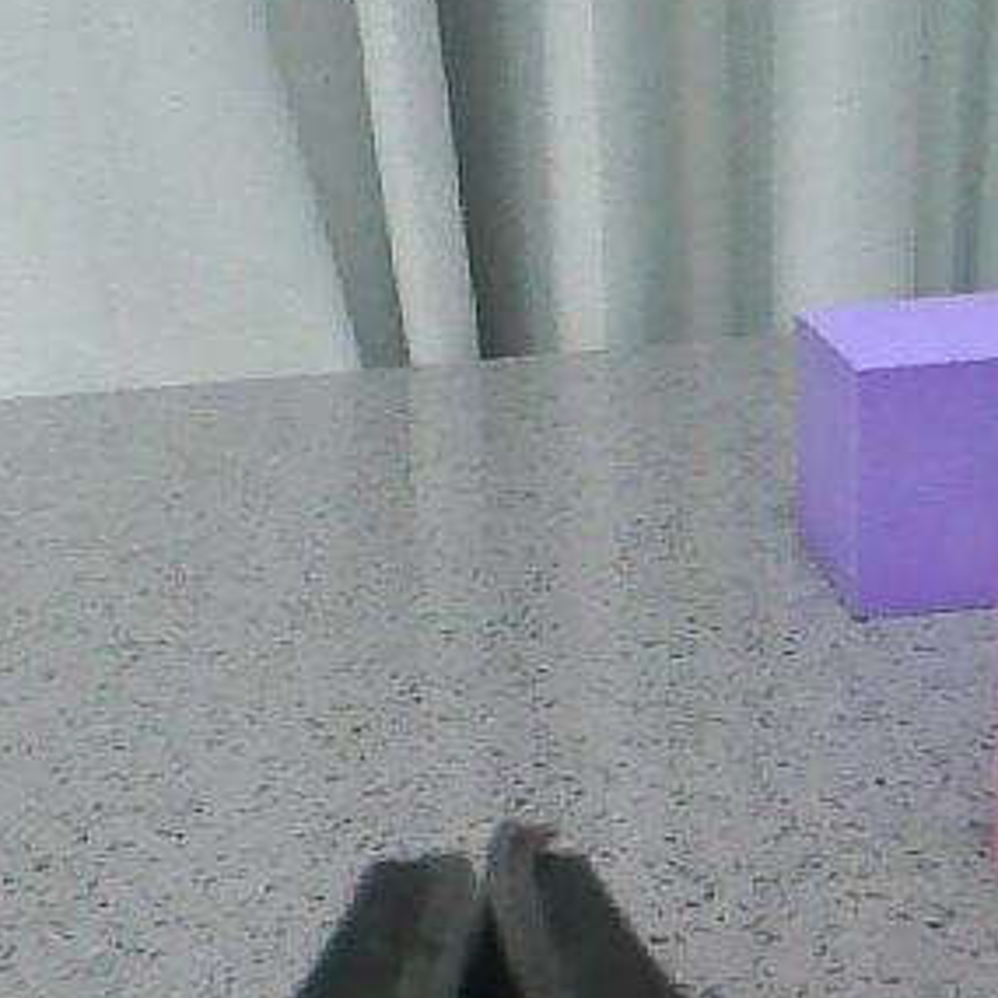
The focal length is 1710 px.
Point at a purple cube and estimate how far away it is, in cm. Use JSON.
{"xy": [964, 421], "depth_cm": 37.9}
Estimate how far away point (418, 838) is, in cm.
32.0
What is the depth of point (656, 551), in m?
0.447
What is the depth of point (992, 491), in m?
0.385
